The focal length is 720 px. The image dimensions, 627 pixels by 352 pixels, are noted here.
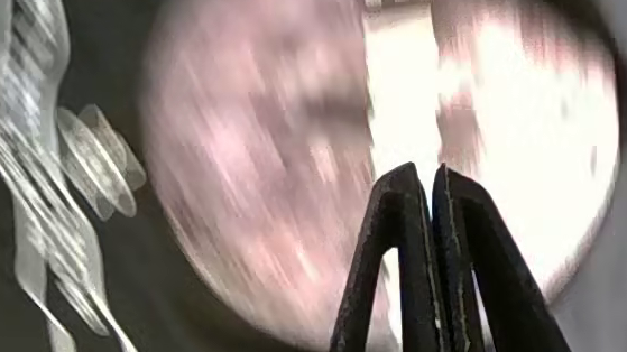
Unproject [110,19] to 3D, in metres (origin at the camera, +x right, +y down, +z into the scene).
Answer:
(-0.067, -0.051, 0.243)

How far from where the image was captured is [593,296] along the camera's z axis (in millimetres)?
255

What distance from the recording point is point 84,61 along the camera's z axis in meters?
0.25

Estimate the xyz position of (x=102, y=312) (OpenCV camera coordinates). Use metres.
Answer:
(-0.078, 0.051, 0.271)

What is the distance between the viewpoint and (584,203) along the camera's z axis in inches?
7.86

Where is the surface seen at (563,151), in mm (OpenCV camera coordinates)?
(69, -7, 195)

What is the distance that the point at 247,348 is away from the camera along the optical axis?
0.902ft

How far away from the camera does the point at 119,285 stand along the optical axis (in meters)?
0.27

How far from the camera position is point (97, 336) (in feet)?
0.91

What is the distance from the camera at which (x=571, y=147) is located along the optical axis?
195mm

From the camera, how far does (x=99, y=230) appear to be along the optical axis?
261 mm

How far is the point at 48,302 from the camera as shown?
0.28m
